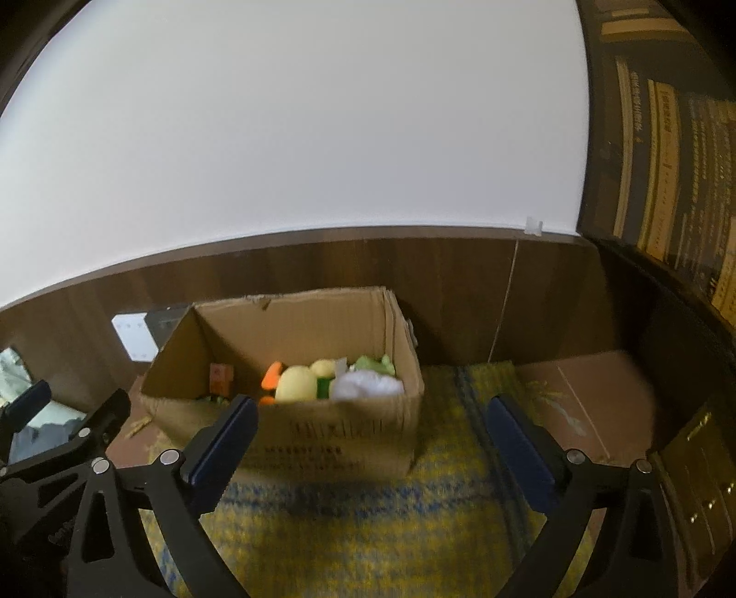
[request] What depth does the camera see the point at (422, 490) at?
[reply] 10.0 in
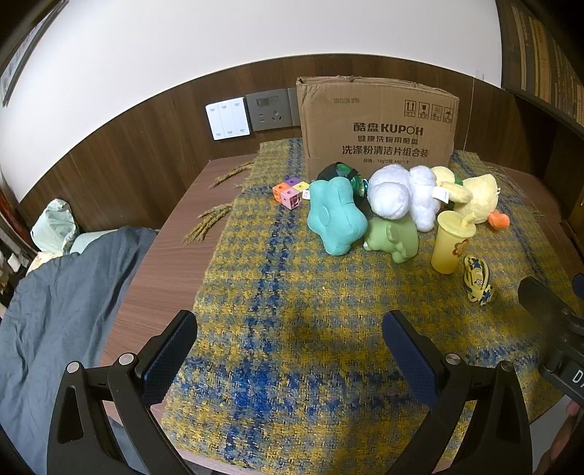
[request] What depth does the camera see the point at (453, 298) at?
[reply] 6.9 in
